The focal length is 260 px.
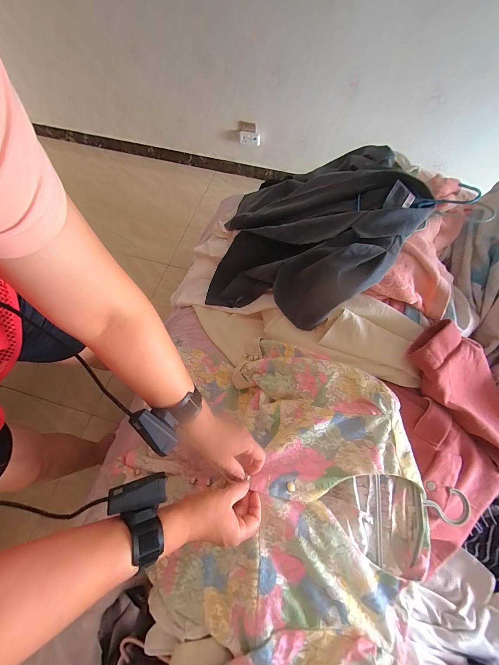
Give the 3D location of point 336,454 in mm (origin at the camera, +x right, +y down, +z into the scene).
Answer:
(156, 219, 463)

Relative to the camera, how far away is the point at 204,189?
162.8cm

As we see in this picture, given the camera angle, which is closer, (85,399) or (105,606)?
(105,606)

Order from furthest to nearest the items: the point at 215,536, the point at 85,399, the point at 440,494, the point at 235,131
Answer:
1. the point at 235,131
2. the point at 85,399
3. the point at 440,494
4. the point at 215,536

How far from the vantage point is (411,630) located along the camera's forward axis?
41.0 cm

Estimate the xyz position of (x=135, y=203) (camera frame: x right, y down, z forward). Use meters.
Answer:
(-0.705, -0.796, 1.595)

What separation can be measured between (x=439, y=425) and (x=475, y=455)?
0.087 metres

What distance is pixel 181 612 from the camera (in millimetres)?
385

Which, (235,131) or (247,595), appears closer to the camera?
(247,595)

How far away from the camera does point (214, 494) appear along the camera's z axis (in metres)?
0.372

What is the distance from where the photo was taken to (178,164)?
5.573 ft

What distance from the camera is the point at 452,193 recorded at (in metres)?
0.557

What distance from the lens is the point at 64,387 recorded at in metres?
1.115

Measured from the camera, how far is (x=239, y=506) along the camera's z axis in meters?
0.407

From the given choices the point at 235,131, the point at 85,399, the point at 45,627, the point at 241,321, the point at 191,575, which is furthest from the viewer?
the point at 235,131

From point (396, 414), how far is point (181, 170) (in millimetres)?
1868

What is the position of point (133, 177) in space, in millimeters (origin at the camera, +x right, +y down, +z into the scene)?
(-768, -1027, 1707)

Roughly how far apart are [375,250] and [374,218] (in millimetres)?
76

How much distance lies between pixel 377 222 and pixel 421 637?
69.4 centimetres

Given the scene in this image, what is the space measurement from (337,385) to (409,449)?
0.529 ft

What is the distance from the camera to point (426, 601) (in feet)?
1.533

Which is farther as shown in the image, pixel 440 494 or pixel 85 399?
pixel 85 399

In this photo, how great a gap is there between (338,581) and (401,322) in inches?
17.58
